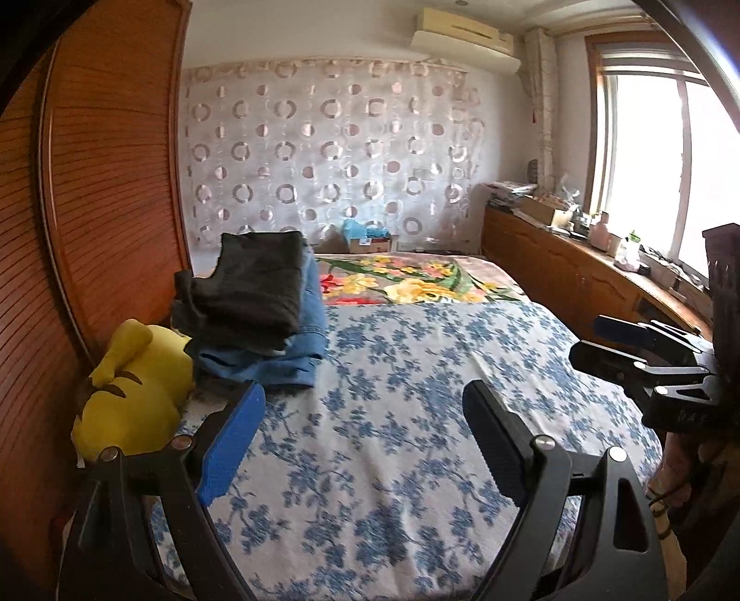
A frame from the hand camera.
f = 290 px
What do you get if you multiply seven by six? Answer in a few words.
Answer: Forty-two.
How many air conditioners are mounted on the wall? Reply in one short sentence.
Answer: There is one air conditioner on the wall.
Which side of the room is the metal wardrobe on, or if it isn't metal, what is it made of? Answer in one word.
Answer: Wood
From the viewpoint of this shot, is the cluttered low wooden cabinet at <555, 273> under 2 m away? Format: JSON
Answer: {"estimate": true}
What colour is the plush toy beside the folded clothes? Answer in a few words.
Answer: Mostly bright yellow.
